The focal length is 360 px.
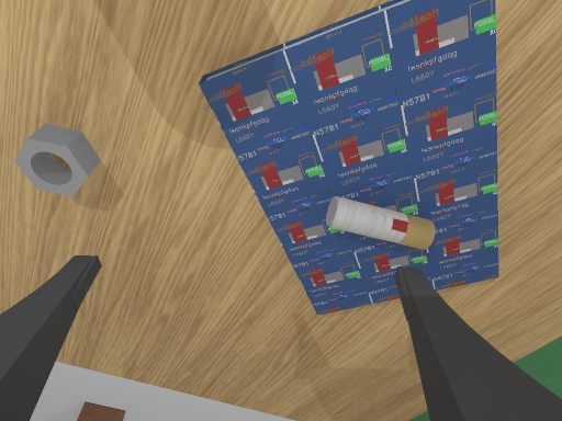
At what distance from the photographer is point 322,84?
7.84 inches

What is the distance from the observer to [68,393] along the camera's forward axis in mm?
2139

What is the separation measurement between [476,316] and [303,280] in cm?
18.3

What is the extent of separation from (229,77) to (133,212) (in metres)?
0.137

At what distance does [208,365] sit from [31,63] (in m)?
0.339

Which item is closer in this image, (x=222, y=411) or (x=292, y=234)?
(x=292, y=234)

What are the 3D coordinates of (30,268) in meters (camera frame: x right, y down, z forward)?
(-0.219, 0.050, 0.317)

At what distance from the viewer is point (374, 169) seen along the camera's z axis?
232 mm

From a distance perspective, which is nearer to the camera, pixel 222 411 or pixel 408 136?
pixel 408 136

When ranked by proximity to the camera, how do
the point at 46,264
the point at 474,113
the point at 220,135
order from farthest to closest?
the point at 46,264, the point at 220,135, the point at 474,113

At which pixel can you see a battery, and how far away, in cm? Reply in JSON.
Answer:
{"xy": [380, 223], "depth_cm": 23.5}

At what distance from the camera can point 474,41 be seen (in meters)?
0.184

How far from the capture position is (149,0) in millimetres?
188

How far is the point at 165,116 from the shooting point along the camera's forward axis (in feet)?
0.748

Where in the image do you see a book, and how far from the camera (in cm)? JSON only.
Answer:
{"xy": [373, 143], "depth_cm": 22.1}

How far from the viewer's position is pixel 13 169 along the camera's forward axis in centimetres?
25.4

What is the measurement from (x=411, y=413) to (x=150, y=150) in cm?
47.1

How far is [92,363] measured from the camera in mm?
416

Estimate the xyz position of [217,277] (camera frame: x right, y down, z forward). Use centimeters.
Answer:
(-5.6, 6.0, 32.1)

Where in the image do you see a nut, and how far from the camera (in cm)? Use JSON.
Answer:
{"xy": [52, 170], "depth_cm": 24.4}
